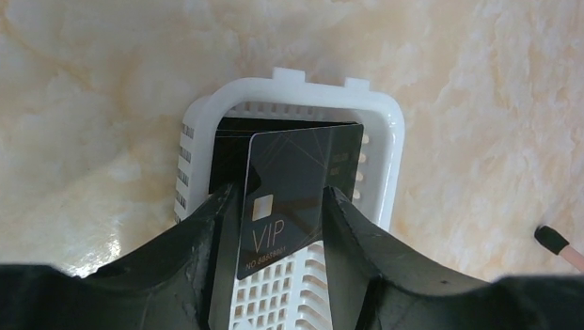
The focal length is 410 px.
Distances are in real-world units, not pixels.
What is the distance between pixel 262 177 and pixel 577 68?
0.37 meters

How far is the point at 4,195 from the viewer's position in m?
0.14

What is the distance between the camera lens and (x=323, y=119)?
0.19 metres

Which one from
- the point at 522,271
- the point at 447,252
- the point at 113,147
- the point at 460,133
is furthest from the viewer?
the point at 522,271

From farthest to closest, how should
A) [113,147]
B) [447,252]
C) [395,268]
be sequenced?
[447,252] > [113,147] > [395,268]

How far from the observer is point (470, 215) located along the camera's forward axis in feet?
1.10

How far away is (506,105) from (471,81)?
57mm

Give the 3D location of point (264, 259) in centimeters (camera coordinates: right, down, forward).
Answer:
(-1.1, 3.9, 16.8)

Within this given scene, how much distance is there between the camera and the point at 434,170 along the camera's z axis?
0.29m

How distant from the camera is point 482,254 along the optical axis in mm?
365

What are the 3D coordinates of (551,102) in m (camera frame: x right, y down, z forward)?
(0.232, -0.056, 0.366)

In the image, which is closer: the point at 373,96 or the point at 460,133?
the point at 373,96

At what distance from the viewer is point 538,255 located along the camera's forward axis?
1.438 ft

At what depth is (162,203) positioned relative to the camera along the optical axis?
178mm

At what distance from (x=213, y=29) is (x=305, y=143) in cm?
6.3

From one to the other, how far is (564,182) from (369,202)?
336 mm

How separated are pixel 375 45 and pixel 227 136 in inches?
4.81

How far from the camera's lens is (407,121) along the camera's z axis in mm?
259

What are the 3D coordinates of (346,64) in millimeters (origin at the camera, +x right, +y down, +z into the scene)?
(29, -54, 217)

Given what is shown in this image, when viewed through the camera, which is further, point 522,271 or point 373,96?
point 522,271

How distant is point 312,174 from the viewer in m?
0.17

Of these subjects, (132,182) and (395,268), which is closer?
(395,268)

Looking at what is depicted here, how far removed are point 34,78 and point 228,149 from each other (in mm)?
73
